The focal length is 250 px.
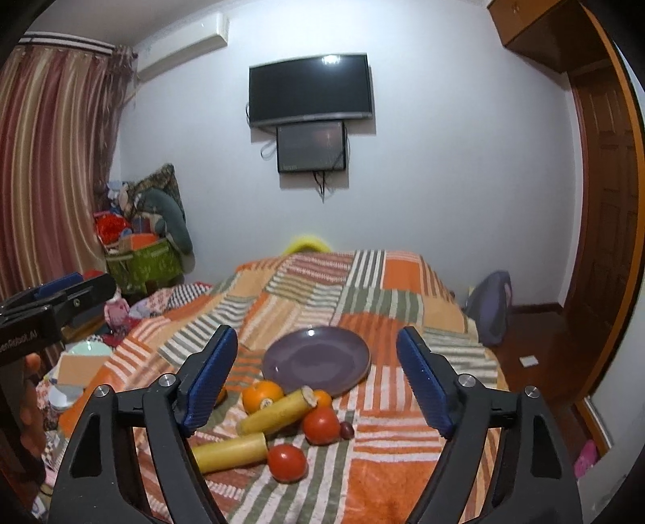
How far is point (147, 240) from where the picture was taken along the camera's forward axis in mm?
1379

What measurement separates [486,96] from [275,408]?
186.7 centimetres

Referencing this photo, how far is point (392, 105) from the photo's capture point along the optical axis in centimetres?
118.5

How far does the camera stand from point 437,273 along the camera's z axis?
1464 mm

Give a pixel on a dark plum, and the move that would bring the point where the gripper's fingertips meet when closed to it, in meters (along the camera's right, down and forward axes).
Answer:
(347,429), offset (0.041, 0.175, 0.144)

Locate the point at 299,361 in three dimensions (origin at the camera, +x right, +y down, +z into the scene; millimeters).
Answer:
(-28, 172, 432)

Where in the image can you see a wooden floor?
[536,351]

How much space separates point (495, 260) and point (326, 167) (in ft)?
4.124

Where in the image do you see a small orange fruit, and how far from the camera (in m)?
[323, 398], 0.309 m

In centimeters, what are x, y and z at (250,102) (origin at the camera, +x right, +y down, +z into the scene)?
(-39.3, -99.5, 123.2)

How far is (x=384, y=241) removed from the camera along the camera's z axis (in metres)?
1.464

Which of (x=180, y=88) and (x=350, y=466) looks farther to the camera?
(x=180, y=88)

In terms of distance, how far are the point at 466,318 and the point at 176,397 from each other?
66.2cm

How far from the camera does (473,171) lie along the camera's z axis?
1.218 m

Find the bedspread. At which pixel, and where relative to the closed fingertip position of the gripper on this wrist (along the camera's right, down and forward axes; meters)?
[403, 282], offset (0.253, 0.008, 0.557)

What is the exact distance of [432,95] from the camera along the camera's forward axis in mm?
1111

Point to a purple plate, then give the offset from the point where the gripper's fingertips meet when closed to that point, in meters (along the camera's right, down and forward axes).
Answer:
(317, 359), offset (0.002, 0.131, 0.305)

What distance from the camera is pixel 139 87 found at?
1.312m

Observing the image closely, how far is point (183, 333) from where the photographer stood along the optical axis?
482 millimetres

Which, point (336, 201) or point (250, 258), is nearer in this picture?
point (336, 201)

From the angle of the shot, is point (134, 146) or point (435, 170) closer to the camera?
point (435, 170)

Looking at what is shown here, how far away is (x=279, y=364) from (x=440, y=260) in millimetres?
1345

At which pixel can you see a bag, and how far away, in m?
(490, 306), 1.184 m
